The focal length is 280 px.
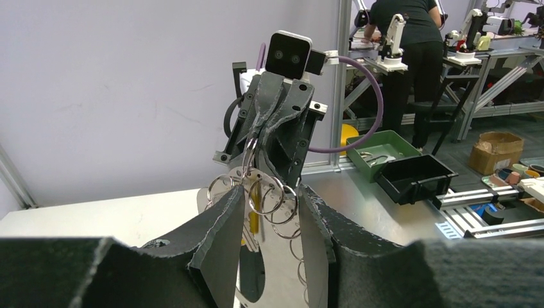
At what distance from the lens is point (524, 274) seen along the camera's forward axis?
0.102 ft

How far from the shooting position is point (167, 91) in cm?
77.6

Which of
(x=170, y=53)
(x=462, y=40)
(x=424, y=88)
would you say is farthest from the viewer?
(x=462, y=40)

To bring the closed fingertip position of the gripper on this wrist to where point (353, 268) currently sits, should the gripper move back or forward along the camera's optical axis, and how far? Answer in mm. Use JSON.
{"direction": "back", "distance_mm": 102}

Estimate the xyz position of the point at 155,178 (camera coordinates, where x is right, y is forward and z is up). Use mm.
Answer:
(-389, 902, -71)

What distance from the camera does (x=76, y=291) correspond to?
30 mm

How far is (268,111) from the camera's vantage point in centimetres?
20.9

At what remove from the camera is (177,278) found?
49 millimetres

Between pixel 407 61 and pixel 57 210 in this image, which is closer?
pixel 57 210

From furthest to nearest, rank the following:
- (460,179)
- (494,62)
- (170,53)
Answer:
(494,62)
(460,179)
(170,53)

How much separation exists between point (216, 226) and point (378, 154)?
971 millimetres

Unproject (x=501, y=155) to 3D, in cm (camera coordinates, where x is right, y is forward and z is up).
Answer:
(179.3, 217.6, 1.1)

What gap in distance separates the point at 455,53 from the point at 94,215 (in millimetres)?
2362

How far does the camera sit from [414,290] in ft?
0.111

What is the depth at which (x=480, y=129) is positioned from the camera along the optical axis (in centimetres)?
285.6

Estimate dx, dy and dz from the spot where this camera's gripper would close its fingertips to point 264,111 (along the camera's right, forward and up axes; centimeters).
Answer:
(-0.6, 5.5, 5.1)

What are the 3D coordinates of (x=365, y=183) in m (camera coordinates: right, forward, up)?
(0.279, 0.857, -0.081)

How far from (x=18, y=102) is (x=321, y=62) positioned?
33.93 inches

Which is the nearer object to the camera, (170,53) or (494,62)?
(170,53)

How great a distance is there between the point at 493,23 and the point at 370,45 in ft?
4.014

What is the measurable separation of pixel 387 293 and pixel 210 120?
0.830 metres

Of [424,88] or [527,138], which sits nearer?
[424,88]

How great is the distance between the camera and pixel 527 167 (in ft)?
7.145

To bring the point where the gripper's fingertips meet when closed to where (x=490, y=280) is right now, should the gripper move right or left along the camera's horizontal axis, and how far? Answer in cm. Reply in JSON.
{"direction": "right", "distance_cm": 2.5}

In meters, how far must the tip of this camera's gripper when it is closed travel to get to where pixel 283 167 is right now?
0.090

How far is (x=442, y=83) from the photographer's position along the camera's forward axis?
1.626 meters

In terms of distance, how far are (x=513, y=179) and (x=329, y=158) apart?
197.8cm
